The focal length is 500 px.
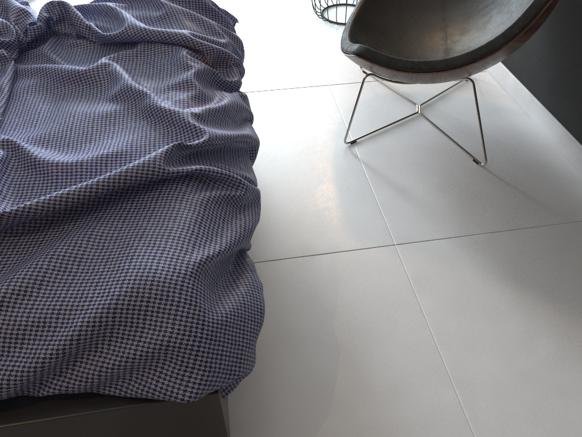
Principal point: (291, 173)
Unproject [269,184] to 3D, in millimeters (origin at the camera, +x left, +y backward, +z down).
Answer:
(85, -1992, 41)

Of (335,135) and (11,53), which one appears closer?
(11,53)

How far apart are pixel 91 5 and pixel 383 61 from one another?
42.3 inches

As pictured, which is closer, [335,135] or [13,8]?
[13,8]

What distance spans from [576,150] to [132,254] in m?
1.80

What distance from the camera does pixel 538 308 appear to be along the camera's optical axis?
1555 millimetres

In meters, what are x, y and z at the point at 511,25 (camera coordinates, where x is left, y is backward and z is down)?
(-0.76, -1.72, -0.51)

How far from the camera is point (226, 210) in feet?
4.05

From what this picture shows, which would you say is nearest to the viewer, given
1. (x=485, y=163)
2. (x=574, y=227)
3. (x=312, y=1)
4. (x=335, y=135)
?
(x=574, y=227)

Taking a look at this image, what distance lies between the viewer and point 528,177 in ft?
6.62

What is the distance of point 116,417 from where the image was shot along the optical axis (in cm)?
102

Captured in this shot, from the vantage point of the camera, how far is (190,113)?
135 cm

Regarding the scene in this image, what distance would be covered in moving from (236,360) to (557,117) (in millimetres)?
1780

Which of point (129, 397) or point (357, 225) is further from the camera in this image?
point (357, 225)

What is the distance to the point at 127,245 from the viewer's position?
1.07 meters

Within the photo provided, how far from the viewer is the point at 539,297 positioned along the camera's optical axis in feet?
5.20

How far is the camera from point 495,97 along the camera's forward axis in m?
2.47

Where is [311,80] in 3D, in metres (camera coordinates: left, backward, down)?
(-0.11, -2.59, -0.48)

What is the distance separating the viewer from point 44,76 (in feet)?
5.14

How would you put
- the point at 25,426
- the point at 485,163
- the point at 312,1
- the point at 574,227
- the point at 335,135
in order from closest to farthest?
the point at 25,426 → the point at 574,227 → the point at 485,163 → the point at 335,135 → the point at 312,1

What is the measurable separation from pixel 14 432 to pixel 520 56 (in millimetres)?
2369

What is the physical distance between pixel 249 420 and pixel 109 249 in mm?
599

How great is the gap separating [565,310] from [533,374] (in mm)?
269
